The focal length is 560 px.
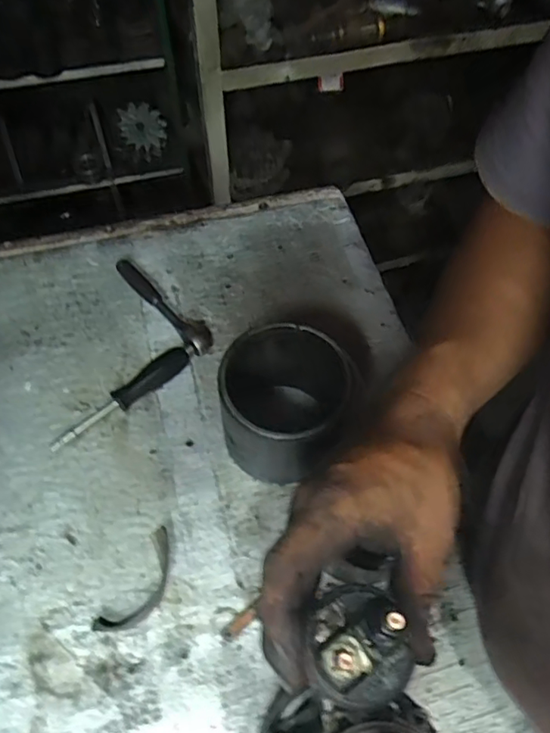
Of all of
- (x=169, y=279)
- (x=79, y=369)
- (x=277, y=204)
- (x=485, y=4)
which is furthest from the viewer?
(x=485, y=4)

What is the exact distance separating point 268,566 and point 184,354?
325 millimetres

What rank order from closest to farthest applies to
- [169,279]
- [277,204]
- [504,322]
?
1. [504,322]
2. [169,279]
3. [277,204]

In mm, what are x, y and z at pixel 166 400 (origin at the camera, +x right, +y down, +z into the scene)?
(-109, 34, 557)

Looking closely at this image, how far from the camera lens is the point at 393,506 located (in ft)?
0.933

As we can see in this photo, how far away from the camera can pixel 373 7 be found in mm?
1131

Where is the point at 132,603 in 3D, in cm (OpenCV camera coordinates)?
(-12.0, 19.9, 46.5)

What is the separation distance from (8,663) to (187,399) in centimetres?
26.7

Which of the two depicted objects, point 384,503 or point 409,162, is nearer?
point 384,503

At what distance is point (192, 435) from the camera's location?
21.27 inches

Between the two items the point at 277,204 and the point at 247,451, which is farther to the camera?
the point at 277,204

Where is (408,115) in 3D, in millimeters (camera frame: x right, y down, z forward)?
(326, -615, 1367)

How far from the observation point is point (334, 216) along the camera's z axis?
70.0cm

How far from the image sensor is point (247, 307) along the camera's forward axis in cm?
61.5

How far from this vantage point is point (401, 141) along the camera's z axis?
4.534 feet

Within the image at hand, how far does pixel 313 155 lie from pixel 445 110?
13.37 inches

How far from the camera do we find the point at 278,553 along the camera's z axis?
0.270m

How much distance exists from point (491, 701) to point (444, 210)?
143.9 centimetres

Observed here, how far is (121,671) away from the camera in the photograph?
17.35 inches

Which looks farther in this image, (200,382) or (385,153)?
(385,153)

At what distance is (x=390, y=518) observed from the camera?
28.3 cm

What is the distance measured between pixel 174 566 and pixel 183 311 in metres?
0.268

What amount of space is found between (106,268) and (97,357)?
0.111 m
